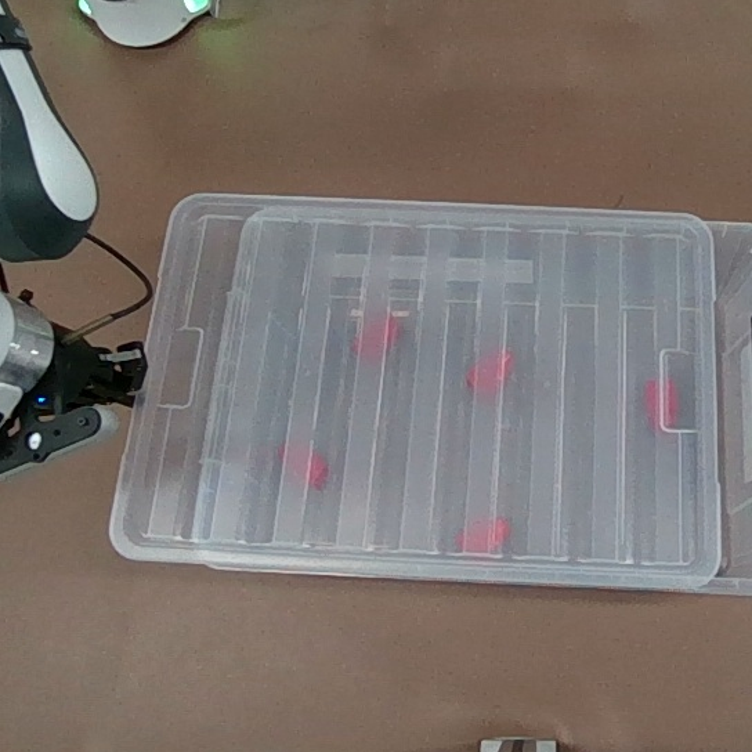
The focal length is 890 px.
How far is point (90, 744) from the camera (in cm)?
98.1
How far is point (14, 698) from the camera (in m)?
1.00
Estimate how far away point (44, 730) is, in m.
0.98
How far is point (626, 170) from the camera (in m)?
1.22
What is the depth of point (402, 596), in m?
1.03
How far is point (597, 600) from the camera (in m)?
1.02
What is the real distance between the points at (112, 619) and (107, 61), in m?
0.78
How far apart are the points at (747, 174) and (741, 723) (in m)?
0.69
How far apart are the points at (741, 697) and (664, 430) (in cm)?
33.0
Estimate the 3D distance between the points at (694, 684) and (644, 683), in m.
0.06
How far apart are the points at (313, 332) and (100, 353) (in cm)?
20.9
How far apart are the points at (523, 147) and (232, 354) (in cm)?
51.1
